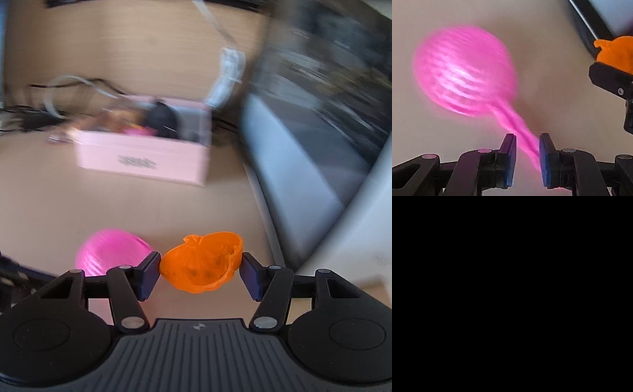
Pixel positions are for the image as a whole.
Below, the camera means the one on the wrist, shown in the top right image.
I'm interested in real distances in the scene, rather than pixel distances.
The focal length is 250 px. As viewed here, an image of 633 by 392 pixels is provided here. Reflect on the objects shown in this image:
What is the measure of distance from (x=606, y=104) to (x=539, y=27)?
0.385ft

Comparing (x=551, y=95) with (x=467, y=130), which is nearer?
(x=467, y=130)

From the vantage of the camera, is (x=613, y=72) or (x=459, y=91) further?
(x=459, y=91)

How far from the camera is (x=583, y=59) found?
29.6 centimetres

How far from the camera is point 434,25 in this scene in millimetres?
206

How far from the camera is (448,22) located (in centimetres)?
21.5

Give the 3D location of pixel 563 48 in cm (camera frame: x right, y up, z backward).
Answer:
(5.8, 5.7, -28.3)

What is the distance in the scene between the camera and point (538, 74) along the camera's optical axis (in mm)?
244

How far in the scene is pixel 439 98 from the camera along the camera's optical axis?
7.04 inches

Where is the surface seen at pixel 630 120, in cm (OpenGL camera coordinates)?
(5.6, -1.2, -11.2)

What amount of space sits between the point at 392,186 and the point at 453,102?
0.350ft

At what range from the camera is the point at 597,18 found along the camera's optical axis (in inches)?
11.52

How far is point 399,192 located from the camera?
6.8cm

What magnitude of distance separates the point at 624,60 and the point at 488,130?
113 millimetres

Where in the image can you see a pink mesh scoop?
(464,71)

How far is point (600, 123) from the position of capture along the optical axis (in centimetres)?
26.0

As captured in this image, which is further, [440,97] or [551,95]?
[551,95]

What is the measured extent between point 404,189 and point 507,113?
0.13m
